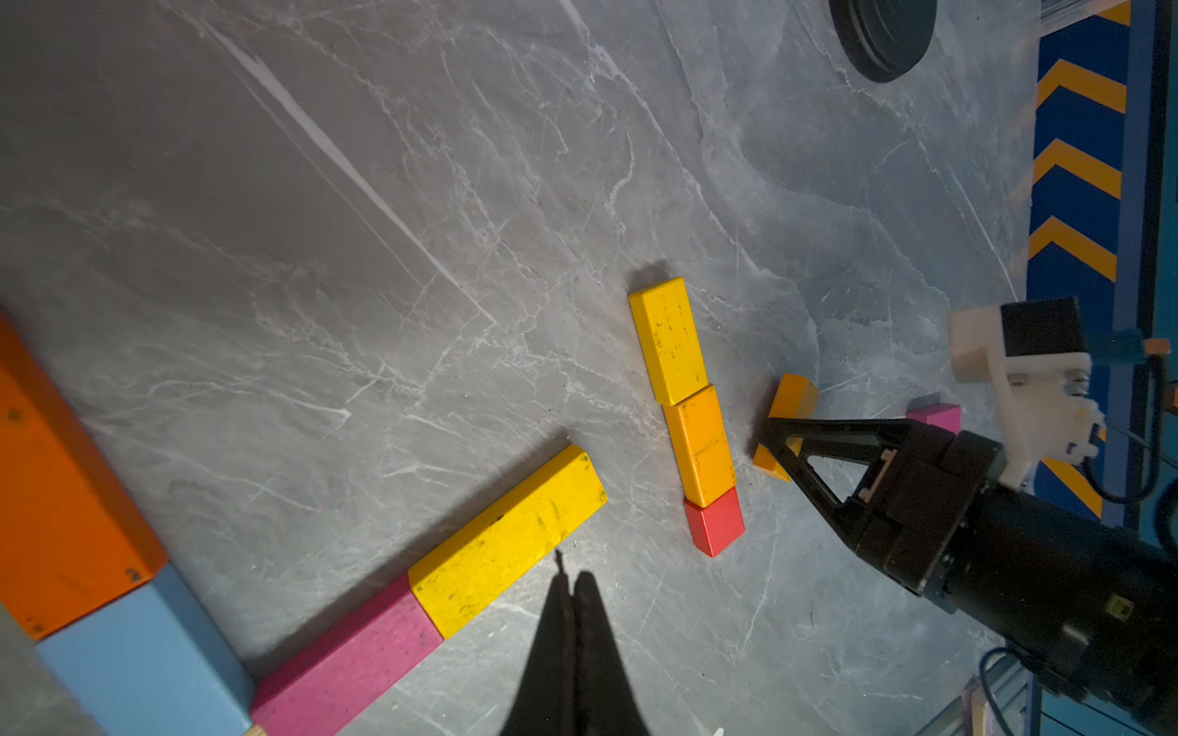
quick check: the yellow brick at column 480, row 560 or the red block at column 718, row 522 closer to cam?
the yellow brick

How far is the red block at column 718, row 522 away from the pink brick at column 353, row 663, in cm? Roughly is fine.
~19 centimetres

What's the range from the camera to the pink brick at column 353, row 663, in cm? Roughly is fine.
~16 centimetres

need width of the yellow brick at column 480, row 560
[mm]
~32 millimetres

